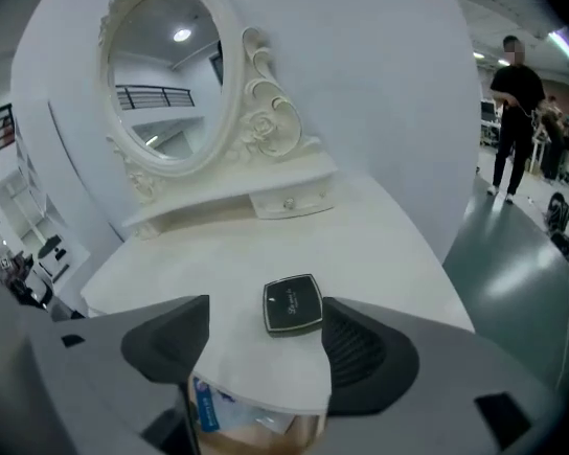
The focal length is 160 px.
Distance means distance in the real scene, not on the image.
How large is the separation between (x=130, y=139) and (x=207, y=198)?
0.418 metres

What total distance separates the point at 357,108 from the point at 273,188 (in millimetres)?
267

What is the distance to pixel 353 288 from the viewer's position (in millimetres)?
189

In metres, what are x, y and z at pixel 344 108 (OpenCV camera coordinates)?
(0.140, -0.260, 0.292)

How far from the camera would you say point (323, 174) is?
269mm

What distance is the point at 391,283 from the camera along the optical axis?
177 mm

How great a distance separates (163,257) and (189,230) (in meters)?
0.112

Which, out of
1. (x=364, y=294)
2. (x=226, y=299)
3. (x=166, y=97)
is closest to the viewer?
(x=364, y=294)

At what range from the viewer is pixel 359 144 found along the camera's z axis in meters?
0.339

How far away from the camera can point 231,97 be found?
28.0cm

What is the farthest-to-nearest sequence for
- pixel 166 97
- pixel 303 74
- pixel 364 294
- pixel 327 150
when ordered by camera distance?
1. pixel 166 97
2. pixel 327 150
3. pixel 303 74
4. pixel 364 294

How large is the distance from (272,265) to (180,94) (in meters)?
5.241

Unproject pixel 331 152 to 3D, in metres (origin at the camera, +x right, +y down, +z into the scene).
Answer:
(0.115, -0.180, 0.355)

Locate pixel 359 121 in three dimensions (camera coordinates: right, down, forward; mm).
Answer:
(177, -237, 307)

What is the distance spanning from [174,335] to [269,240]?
0.825ft

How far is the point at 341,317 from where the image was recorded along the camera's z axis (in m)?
0.072

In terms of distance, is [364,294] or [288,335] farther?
[364,294]

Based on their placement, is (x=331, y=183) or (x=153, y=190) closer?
(x=331, y=183)

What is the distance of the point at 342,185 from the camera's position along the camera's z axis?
389 mm

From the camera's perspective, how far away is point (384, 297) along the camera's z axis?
0.167 m

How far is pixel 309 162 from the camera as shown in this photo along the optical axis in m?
0.326

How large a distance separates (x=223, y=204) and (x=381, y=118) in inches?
18.83
